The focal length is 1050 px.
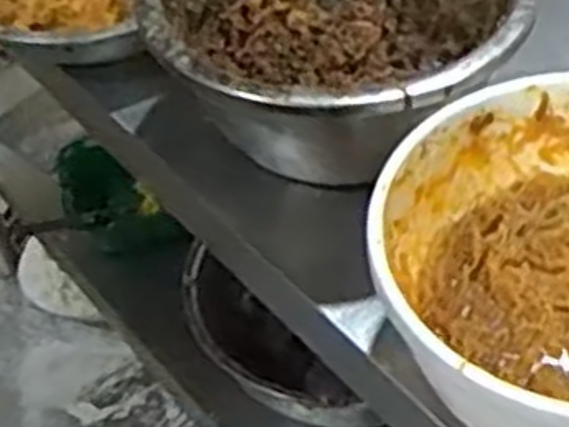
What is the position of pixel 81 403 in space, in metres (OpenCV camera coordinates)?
(-0.184, 0.176, 1.001)

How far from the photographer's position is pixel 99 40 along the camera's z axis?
1.802 feet

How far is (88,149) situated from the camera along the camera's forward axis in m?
0.844

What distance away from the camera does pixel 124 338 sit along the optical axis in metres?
1.035

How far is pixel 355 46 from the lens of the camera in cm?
55.4

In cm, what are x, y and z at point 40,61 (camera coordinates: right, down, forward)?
(-12.3, -7.7, 56.3)

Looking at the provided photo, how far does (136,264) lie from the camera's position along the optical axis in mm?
794

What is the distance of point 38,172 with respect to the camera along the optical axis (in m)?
0.896

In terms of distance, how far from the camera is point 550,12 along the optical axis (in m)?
0.572

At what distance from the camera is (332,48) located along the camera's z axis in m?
0.548

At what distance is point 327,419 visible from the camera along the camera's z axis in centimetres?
67.4

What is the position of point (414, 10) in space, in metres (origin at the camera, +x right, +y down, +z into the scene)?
(0.072, -0.111, 0.572)

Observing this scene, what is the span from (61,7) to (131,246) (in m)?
0.239
